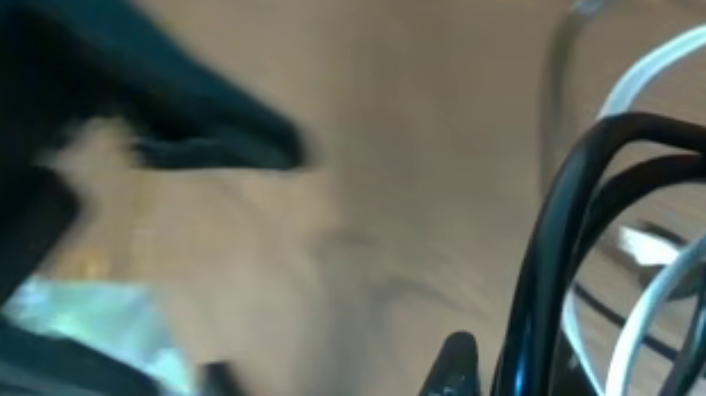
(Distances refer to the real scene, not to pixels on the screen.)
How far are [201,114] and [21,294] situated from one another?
7.4 centimetres

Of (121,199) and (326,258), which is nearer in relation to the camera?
(326,258)

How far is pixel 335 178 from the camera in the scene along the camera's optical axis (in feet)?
1.846

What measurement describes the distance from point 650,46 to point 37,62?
23.2 cm

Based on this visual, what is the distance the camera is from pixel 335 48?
57.5 cm

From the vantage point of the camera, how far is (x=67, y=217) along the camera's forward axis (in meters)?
0.225

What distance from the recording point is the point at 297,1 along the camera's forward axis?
0.643 m

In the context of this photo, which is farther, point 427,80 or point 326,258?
point 326,258

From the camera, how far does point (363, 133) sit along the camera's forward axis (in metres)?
0.527

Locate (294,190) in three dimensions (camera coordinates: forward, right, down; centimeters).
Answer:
(62.5, -4.4, -0.8)

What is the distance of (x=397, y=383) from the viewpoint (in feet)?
1.556

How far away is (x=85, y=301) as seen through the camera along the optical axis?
1075 mm

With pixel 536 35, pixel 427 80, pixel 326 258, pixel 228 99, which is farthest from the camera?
pixel 326 258

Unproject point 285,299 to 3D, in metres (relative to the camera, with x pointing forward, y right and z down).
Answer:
(0.629, -0.051, 0.081)

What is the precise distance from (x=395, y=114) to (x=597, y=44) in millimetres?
182

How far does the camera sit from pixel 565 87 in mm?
349

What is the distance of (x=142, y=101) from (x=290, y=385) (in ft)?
1.430

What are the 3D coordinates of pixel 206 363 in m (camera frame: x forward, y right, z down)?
(0.789, -0.140, 0.162)

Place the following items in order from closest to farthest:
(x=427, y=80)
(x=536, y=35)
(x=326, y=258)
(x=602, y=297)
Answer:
(x=602, y=297), (x=536, y=35), (x=427, y=80), (x=326, y=258)

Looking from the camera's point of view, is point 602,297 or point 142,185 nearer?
point 602,297

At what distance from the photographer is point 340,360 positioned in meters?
0.540

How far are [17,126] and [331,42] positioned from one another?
1.298 ft

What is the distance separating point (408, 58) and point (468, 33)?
0.209 ft
